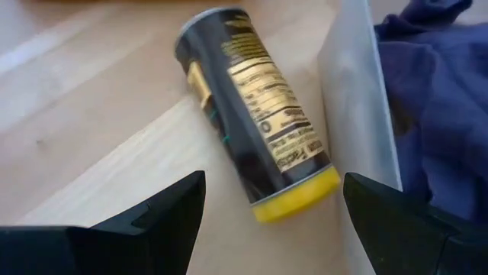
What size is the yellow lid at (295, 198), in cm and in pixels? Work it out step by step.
Real size ~ 4.5 cm
Edge pixels: (257, 218), (339, 176)
Size in the image = sqrt((339 - 257)**2 + (218 - 176)**2) = 92 px
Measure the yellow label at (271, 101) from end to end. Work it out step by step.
Real size ~ 5.8 cm
Edge pixels: (248, 59), (303, 161)
Size in the image = sqrt((303 - 248)**2 + (161 - 59)**2) = 116 px
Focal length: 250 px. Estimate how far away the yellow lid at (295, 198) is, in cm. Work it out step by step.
Distance = focal length * real size / size in the image = 250 * 4.5 / 92 = 12.2 cm
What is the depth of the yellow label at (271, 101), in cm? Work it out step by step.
Distance = focal length * real size / size in the image = 250 * 5.8 / 116 = 12.5 cm
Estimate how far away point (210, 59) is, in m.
0.12
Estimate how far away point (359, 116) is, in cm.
12.8
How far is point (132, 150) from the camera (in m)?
0.15
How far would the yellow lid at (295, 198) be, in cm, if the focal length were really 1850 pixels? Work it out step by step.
Distance = focal length * real size / size in the image = 1850 * 4.5 / 92 = 90.5 cm
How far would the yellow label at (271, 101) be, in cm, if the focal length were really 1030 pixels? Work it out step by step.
Distance = focal length * real size / size in the image = 1030 * 5.8 / 116 = 51.5 cm
